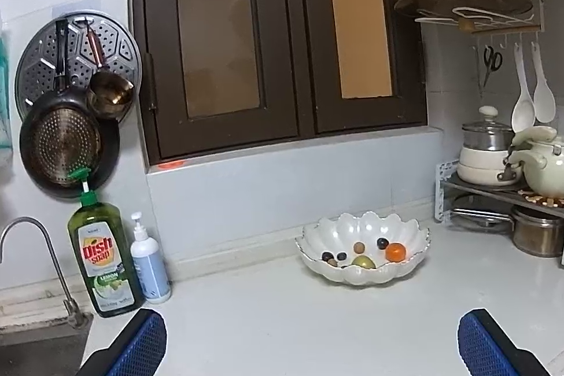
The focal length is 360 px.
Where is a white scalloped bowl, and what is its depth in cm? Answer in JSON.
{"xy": [362, 276], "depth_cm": 64.0}
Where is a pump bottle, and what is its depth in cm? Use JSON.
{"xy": [150, 260], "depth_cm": 64.1}
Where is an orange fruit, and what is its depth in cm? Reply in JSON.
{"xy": [395, 251], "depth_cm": 74.4}
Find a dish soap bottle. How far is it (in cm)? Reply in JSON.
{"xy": [102, 260], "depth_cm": 59.0}
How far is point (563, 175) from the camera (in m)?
0.63
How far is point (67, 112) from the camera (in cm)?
55.5
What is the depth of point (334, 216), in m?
0.89
